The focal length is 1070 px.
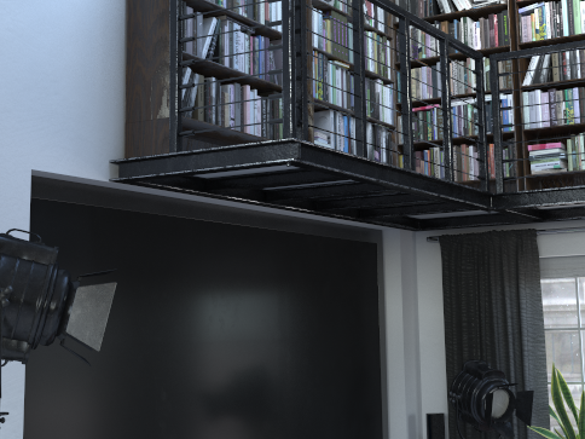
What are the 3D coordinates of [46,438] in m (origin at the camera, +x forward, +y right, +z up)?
(4.51, -1.00, -0.88)

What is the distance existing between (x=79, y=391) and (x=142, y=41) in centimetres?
155

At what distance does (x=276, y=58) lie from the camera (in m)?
5.57

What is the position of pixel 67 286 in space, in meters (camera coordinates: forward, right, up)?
(3.35, -0.69, -0.20)

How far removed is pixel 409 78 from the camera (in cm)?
531

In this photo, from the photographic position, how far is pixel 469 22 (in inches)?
279

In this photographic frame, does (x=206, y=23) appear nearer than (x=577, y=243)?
Yes

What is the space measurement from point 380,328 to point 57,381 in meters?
2.98

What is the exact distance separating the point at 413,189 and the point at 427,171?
1969 millimetres

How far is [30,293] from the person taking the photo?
327 cm

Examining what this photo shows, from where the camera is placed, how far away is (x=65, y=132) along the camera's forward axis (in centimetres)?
454

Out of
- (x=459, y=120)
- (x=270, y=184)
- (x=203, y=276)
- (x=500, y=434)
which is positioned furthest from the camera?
(x=459, y=120)

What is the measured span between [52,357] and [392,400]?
10.3ft

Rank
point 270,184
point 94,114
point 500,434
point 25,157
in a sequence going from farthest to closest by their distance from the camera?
point 500,434
point 270,184
point 94,114
point 25,157

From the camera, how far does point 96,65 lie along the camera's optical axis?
15.5 feet

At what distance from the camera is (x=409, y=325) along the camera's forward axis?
7.25 m

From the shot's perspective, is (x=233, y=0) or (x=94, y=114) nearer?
(x=94, y=114)

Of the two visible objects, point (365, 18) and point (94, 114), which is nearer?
point (94, 114)

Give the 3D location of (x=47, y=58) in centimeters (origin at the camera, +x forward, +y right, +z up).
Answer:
(447, -101, 67)

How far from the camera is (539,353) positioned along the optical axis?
6835 mm

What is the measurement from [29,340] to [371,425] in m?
3.97

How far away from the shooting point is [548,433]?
6606mm

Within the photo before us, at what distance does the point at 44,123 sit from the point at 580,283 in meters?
3.93
